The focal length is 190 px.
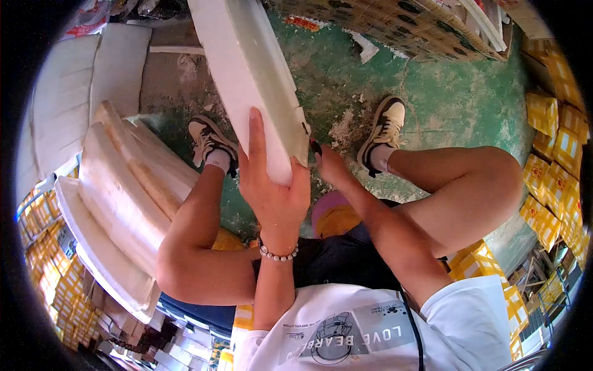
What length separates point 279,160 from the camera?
22.8 cm

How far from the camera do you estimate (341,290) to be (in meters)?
0.331

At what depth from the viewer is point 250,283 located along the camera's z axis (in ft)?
1.218

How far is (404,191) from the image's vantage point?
73.3cm

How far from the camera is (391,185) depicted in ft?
2.358

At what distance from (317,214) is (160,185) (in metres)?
0.584

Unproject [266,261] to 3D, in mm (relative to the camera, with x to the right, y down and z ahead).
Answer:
(-63, 119, 287)

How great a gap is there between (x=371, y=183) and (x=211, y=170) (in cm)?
57.8

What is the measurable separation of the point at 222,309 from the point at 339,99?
3.710 feet

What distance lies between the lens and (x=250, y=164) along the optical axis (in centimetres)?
21.4

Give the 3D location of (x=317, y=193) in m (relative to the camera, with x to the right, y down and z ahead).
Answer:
(0.048, 0.026, 0.761)

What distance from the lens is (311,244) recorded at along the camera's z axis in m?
0.473

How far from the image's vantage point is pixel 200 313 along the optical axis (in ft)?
2.792

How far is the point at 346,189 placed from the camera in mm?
431

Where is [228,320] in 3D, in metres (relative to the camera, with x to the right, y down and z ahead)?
(-0.449, 0.772, 0.830)

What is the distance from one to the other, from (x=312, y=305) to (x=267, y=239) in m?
0.172

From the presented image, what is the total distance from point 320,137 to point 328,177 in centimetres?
22.7

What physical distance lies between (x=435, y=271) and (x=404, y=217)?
0.427ft
